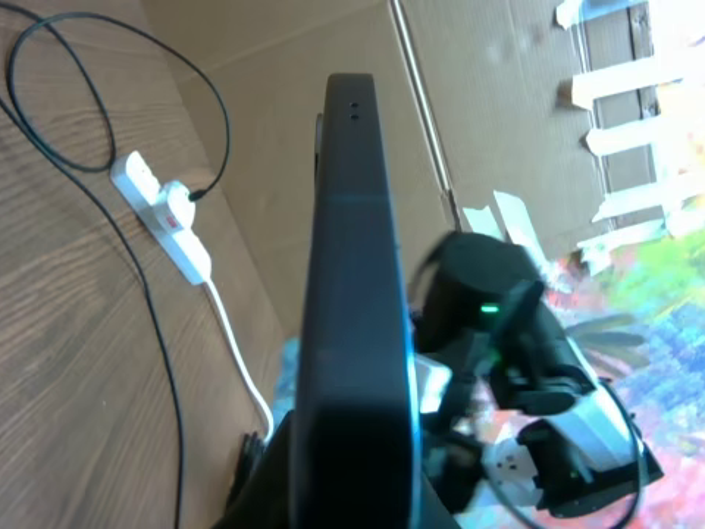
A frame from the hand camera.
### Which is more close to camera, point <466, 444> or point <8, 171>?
Point <466, 444>

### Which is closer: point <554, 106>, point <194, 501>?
Point <194, 501>

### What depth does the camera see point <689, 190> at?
1039 millimeters

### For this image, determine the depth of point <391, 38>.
906 millimeters

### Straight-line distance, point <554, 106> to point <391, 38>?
348 millimeters

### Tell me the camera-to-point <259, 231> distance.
1024 millimeters

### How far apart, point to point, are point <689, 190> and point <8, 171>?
1196 millimeters

